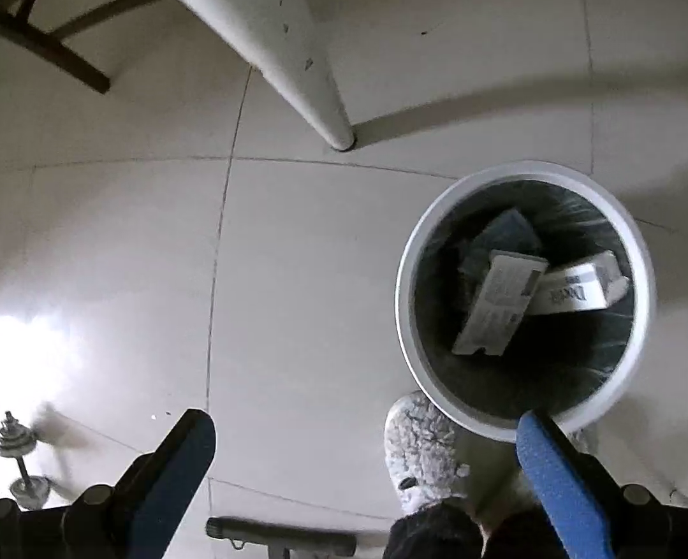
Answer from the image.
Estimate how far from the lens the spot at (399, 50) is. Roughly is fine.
61 cm
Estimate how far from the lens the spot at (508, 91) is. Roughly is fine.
59 cm
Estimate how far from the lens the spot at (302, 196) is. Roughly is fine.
64 cm
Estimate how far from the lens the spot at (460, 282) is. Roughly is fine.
48 cm
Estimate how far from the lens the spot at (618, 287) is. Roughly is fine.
33 cm
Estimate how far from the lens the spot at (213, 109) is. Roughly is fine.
66 cm
